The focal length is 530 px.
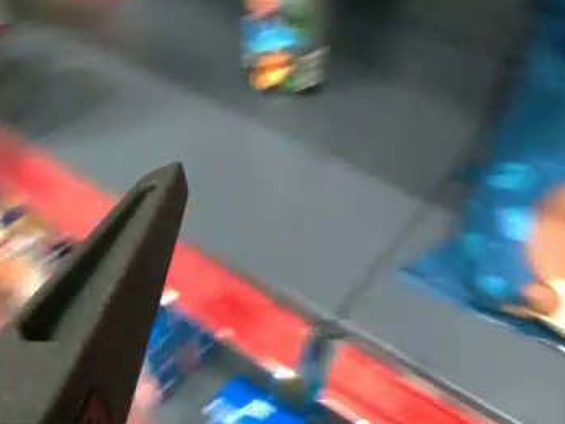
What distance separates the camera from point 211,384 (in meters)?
0.63

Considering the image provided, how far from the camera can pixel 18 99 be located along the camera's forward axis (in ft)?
1.55

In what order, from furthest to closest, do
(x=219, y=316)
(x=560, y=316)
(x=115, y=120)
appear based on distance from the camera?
(x=115, y=120), (x=219, y=316), (x=560, y=316)

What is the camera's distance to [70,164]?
1.357ft

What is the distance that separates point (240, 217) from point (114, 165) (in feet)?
0.36

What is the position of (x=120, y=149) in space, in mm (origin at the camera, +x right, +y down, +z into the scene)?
(-123, -49, 426)

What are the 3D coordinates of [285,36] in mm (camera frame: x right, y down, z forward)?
(3, -148, 445)

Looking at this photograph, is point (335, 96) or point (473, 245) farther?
point (335, 96)

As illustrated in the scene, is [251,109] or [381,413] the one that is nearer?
[381,413]

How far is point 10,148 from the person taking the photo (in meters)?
0.43

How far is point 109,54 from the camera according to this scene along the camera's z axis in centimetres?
52.7

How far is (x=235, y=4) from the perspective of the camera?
0.59 metres

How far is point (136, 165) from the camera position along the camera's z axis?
41.1 cm

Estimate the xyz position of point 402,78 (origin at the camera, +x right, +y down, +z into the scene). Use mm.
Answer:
(119, -133, 512)

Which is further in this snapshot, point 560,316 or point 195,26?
point 195,26

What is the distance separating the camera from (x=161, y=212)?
113 millimetres

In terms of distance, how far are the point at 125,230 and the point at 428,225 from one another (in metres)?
0.30

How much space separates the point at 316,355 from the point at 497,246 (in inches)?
4.93

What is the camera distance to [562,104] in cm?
27.2

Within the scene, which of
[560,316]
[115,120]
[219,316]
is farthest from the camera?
[115,120]

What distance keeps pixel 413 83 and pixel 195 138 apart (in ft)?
0.72

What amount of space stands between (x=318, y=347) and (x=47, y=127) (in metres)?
0.28

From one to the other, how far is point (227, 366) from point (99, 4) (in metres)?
0.44
